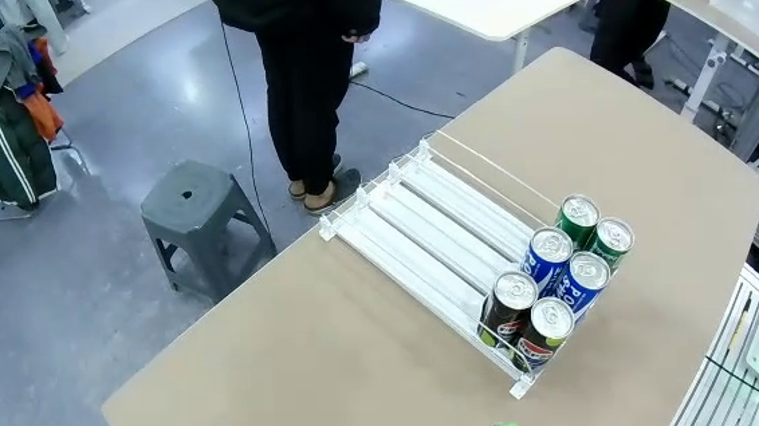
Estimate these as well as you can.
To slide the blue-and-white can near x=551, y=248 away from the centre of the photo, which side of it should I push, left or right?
left
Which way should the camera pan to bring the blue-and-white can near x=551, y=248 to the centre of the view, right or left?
right
